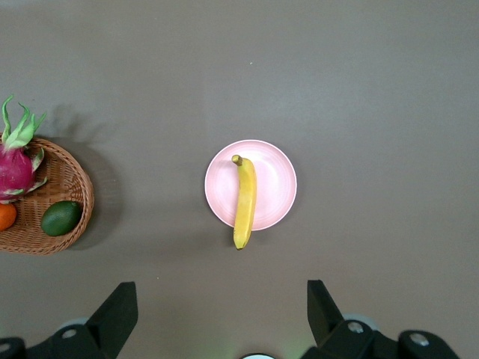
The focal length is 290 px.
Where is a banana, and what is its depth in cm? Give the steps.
Position in the image: (247, 196)
Edges: (243, 157), (246, 244)
Apparent span = √((246 - 243)² + (244 - 157)²) = 87 px
Real span ≈ 17.6 cm
Distance = focal length · real span / apparent span = 290 · 17.6 / 87 = 58.7 cm
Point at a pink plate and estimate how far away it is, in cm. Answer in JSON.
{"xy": [275, 171], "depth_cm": 63.2}
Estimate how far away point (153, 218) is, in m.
0.655
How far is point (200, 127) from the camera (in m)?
0.630
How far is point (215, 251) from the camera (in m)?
0.661
